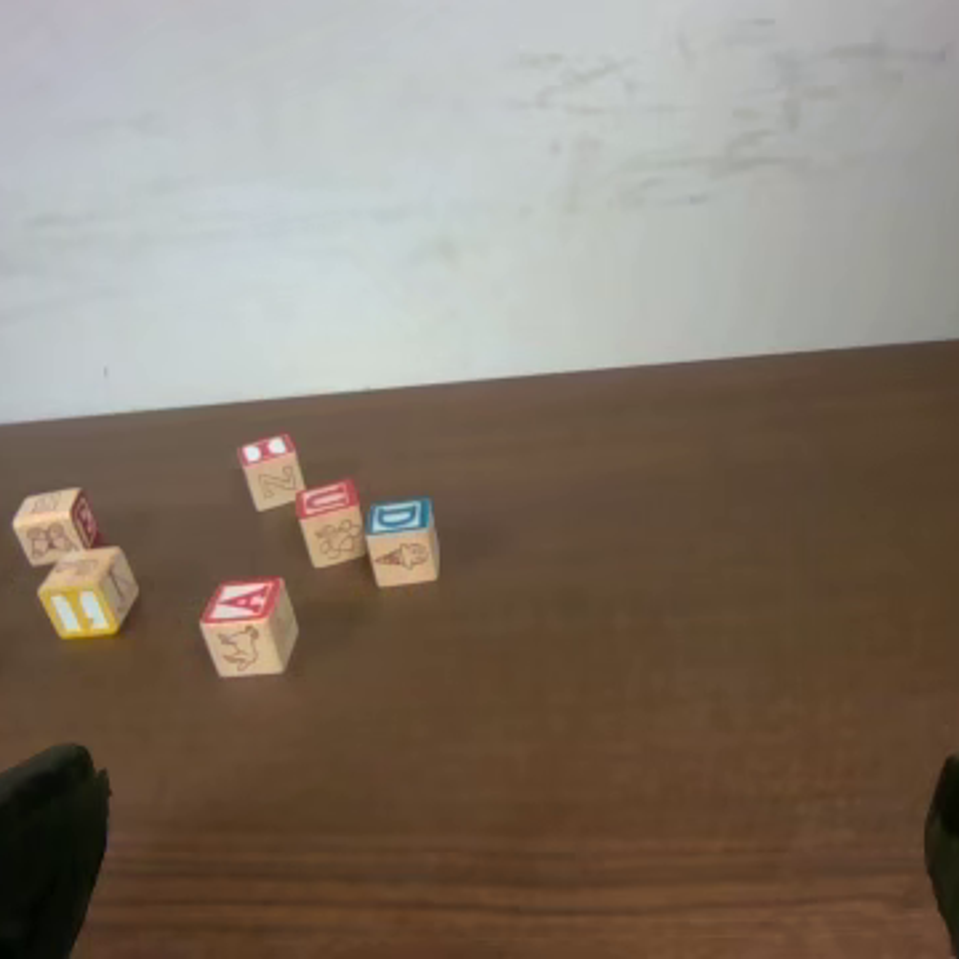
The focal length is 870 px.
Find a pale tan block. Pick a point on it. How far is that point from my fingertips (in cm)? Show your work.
Where the fingertips would meet: pixel (509, 793), depth ≈ 9.5 cm
Pale tan block: pixel (249, 627), depth ≈ 36.8 cm
Ahead = object depth - fingertip depth = 36.8 - 9.5 = 27.3 cm
Right of the fingertips ≈ -11.2 cm
Down from the fingertips ≈ 3.0 cm
Total distance = √(ahead² + right² + down²) = √(27.3² + (-11.2)² + 3.0²) = 29.7 cm
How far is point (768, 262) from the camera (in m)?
0.587
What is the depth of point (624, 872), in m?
0.276
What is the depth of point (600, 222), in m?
0.576
